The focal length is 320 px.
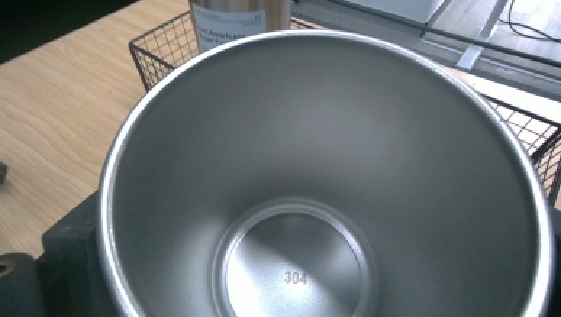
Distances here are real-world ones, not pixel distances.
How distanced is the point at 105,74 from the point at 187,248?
40.7 cm

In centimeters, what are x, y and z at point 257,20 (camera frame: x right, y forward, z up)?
(-1.8, 24.3, 10.6)

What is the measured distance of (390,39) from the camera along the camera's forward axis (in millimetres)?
1660

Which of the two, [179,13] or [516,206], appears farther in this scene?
[179,13]

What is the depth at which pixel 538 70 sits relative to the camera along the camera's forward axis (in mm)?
1547

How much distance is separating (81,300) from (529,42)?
87.64 inches

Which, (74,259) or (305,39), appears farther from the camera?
(305,39)

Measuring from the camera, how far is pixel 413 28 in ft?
5.634

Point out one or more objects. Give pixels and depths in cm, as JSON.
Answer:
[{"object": "steel cup", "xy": [321, 197], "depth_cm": 12.7}]

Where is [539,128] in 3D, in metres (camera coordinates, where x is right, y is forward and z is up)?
(0.285, 0.351, 0.033)

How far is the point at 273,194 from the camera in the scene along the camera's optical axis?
12.7 cm

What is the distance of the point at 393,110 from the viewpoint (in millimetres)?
92

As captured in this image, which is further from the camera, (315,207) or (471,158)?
(315,207)

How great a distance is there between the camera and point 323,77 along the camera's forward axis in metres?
0.093

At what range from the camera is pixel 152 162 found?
7.9 cm

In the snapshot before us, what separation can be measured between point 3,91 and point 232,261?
454mm

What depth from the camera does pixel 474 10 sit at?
6.109ft

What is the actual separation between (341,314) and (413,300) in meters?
0.027
